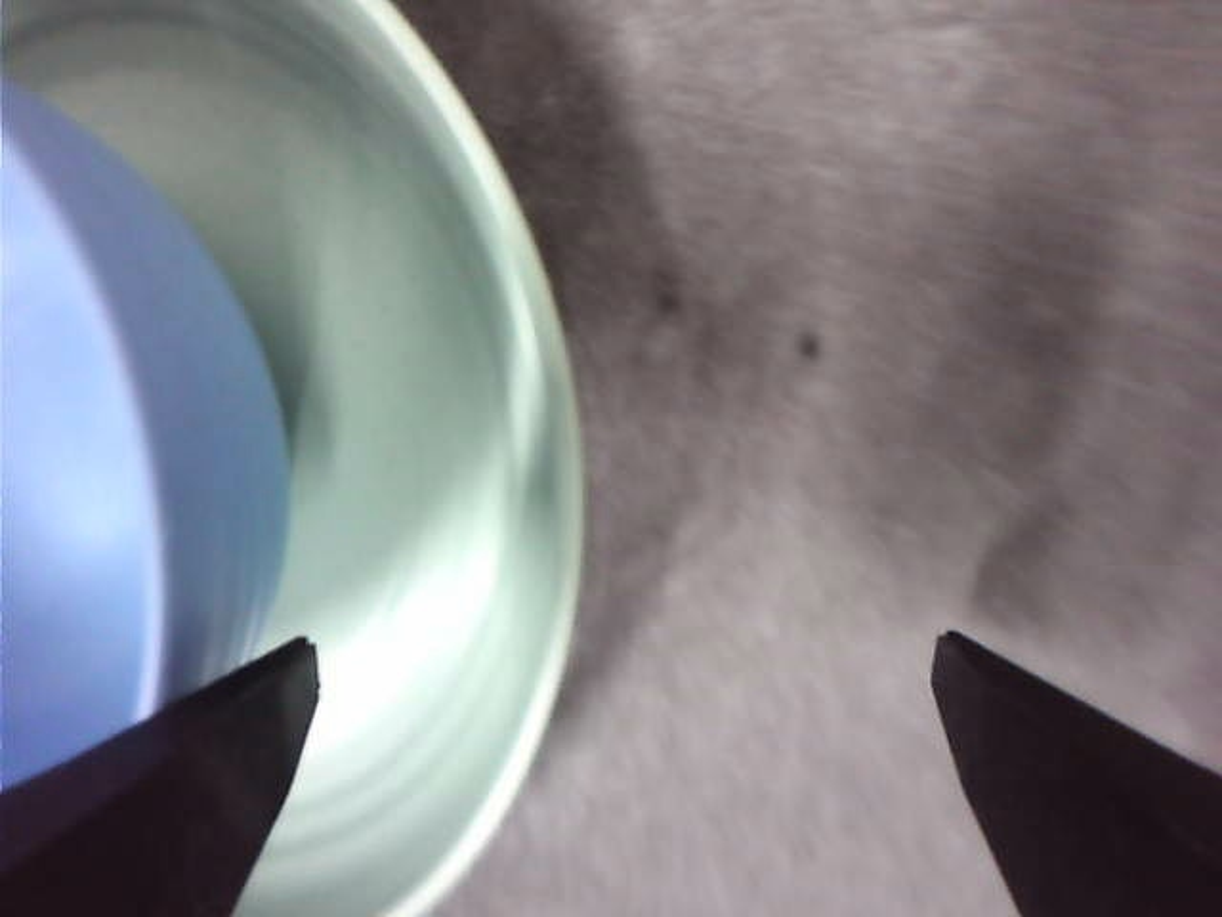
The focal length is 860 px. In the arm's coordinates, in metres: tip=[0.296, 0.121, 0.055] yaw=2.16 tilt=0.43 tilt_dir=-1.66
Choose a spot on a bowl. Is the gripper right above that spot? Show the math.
Bowl: pixel (98, 478)
Going straight down, the gripper lands at: (683, 611)
Error right in the image ≈ -0.067 m
Error up in the image ≈ 0.026 m
Image right, in the arm's axes = (cos(yaw), sin(yaw)) = (cos(2.16), sin(2.16)) = (-0.556, 0.831)
Image up, in the arm's axes = (-sin(yaw), cos(yaw)) = (-0.831, -0.556)
Move = error right × image right + error up × image up = -0.067 × (-0.556, 0.831) + 0.026 × (-0.831, -0.556) = (0.016, -0.070) m
New position = tip + move = (0.296, 0.121) + (0.016, -0.070) = (0.312, 0.051) m
Length of the move = √(0.016² + (-0.070)²) = 0.072 m
Lined up (within 0.02 m)? 0.072 ≥ 0.02, so no
